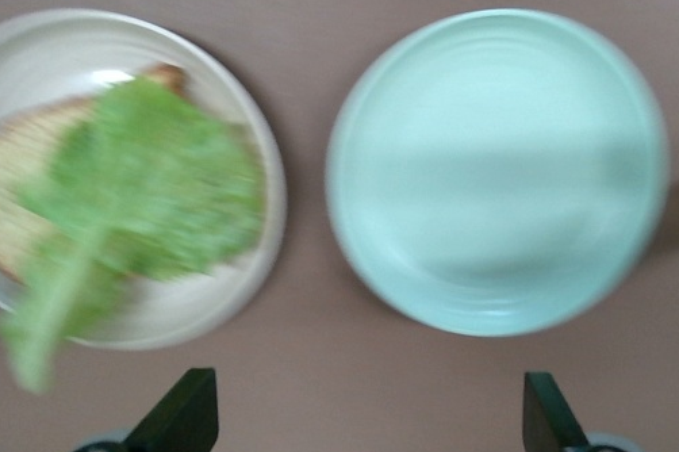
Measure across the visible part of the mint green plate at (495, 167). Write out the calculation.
Real size ≈ 19.9 cm
Opposite edges: (497, 10), (497, 334)
Apparent size = 334 − 10 = 324 px
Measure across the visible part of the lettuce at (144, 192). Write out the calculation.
Real size ≈ 13.8 cm
Opposite edges: (22, 278), (232, 131)
Apparent size = √((232 − 22)² + (278 − 131)²) = 256 px
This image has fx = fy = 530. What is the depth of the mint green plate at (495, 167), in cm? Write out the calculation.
Depth = focal length × real size ÷ apparent size = 530 × 19.9 ÷ 324 = 32.6 cm
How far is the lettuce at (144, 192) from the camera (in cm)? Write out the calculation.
Depth = focal length × real size ÷ apparent size = 530 × 13.8 ÷ 256 = 28.6 cm
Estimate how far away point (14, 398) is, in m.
0.355
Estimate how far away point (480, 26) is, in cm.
30.0
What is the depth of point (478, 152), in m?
0.331
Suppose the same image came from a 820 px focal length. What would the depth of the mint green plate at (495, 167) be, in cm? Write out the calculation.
Depth = focal length × real size ÷ apparent size = 820 × 19.9 ÷ 324 = 50.4 cm
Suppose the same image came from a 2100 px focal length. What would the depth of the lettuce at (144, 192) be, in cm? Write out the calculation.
Depth = focal length × real size ÷ apparent size = 2100 × 13.8 ÷ 256 = 113.2 cm
